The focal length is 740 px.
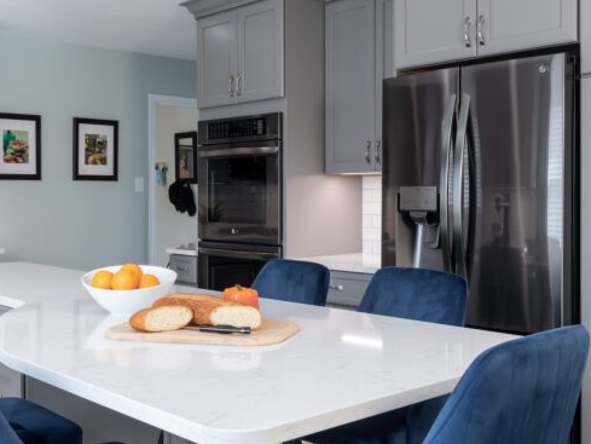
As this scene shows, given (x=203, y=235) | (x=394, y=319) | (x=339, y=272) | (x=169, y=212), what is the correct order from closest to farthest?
1. (x=394, y=319)
2. (x=339, y=272)
3. (x=203, y=235)
4. (x=169, y=212)

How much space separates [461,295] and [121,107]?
4351 millimetres

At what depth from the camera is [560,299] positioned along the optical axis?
2772 millimetres

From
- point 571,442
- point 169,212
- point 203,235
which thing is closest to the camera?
point 571,442

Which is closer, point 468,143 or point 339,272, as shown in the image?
point 468,143

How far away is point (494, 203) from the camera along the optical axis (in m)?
2.95

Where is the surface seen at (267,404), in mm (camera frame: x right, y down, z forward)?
(-44, 288, 1177)

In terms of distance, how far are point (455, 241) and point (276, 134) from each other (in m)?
1.41

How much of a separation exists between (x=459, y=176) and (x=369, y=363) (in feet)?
5.58

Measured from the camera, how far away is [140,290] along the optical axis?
6.55 ft

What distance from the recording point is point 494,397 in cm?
110

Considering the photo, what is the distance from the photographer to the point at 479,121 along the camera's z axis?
2.99m

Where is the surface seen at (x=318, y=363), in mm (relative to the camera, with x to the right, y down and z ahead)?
(46, 282, 1483)

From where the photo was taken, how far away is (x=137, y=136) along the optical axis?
19.8ft

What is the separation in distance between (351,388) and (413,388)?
113 mm

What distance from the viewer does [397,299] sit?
7.59 ft

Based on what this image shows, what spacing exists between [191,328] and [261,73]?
8.71 feet

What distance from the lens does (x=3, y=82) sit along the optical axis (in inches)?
209

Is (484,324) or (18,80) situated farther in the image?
(18,80)

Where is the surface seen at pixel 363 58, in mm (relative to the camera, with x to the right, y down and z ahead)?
(371, -893, 4013)

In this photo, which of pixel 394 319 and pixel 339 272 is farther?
pixel 339 272

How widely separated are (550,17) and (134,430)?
7.02 ft

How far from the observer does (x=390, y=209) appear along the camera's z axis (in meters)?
3.35
